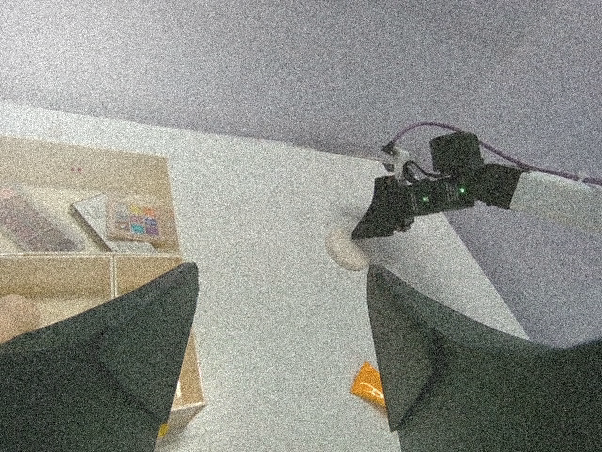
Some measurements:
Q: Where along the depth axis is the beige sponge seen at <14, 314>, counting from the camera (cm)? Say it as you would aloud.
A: thirty-five centimetres
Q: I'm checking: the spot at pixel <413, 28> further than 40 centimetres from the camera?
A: yes
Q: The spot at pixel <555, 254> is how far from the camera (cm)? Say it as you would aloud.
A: seventy-six centimetres
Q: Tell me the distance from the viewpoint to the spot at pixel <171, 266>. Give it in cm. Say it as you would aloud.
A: forty-three centimetres
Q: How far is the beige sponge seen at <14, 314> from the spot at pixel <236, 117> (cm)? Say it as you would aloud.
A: fifty-two centimetres
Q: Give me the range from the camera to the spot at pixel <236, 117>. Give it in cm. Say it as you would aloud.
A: seventy-four centimetres
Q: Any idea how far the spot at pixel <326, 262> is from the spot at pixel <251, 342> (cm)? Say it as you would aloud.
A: twenty-one centimetres
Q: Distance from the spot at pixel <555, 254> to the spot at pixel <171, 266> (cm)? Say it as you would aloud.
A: seventy-six centimetres
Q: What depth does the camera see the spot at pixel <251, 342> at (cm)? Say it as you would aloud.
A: forty-eight centimetres
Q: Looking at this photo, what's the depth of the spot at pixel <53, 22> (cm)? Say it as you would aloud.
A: fifty-one centimetres
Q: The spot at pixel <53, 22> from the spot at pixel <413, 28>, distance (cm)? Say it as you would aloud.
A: sixty-one centimetres
